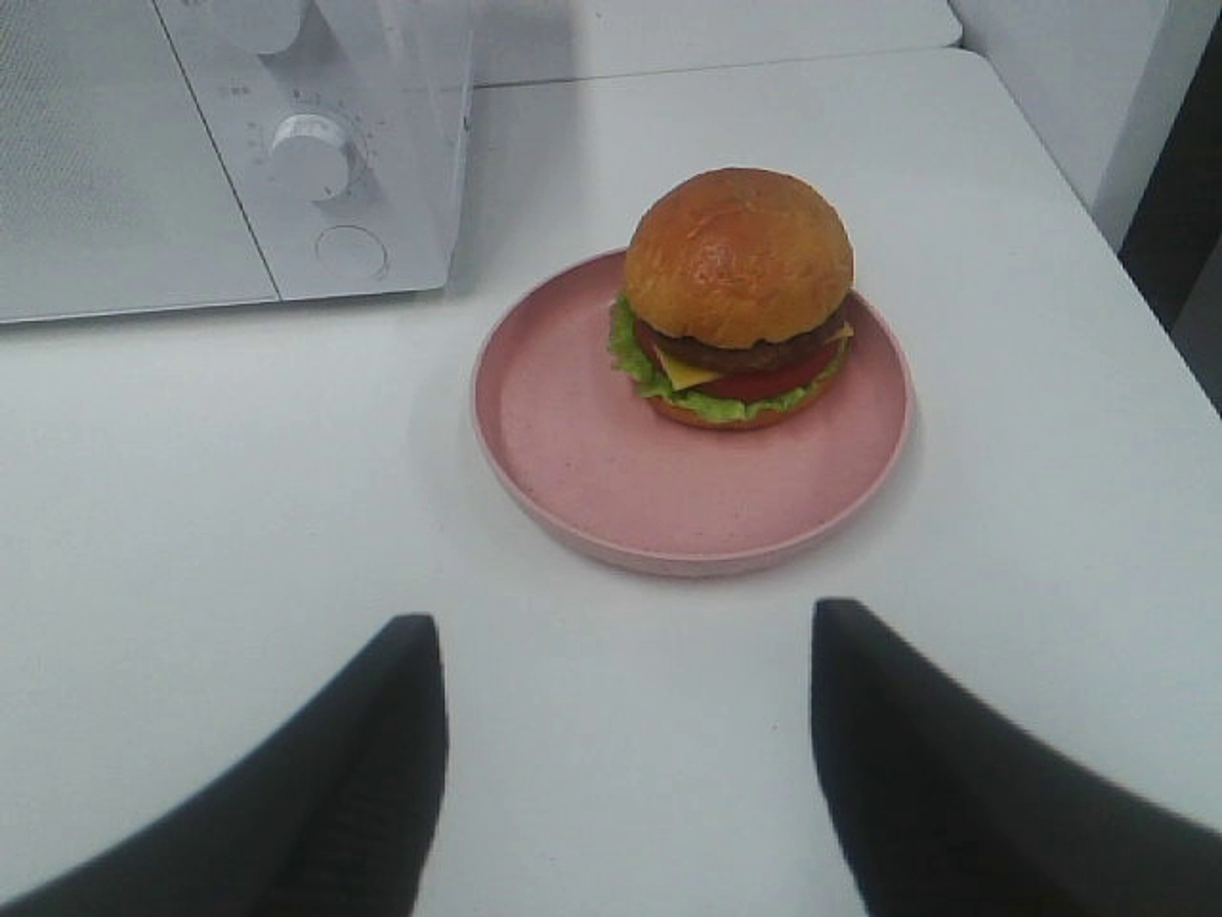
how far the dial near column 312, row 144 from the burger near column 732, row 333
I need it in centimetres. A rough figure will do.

My estimate is 21 centimetres.

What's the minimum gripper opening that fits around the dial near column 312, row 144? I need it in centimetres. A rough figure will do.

Approximately 4 centimetres.

